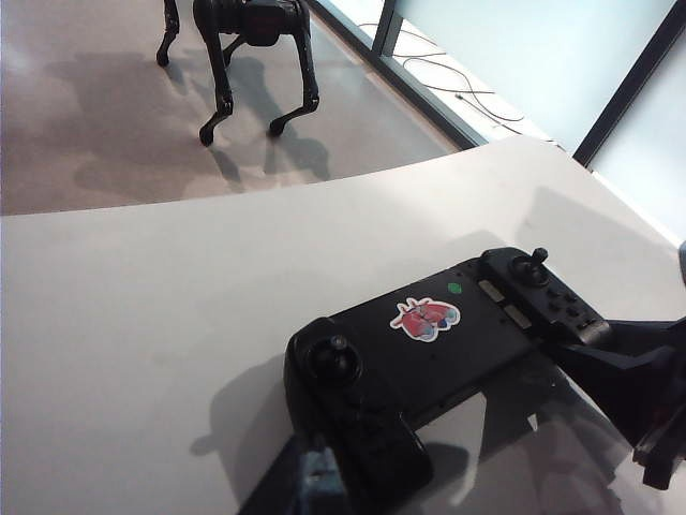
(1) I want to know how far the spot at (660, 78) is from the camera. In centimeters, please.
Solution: approximately 126.0 cm
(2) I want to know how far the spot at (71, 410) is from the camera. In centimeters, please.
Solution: approximately 24.4 cm
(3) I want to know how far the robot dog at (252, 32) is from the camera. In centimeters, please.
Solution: approximately 126.8 cm
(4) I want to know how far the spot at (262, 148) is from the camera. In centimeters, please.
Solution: approximately 152.9 cm
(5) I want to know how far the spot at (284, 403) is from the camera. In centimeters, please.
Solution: approximately 27.7 cm
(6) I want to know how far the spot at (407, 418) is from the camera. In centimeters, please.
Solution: approximately 26.3 cm
